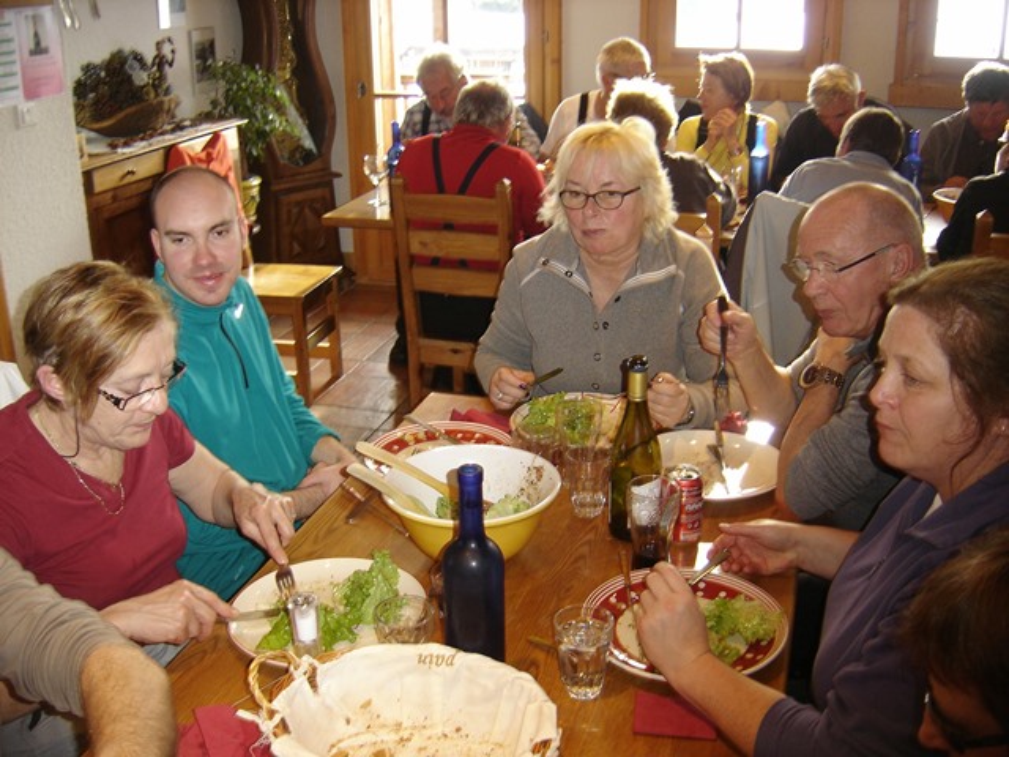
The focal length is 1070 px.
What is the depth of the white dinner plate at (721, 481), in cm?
212.9
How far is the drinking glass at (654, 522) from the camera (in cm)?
174.1
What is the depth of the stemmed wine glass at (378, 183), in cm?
478.1
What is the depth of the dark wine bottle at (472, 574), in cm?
143.8
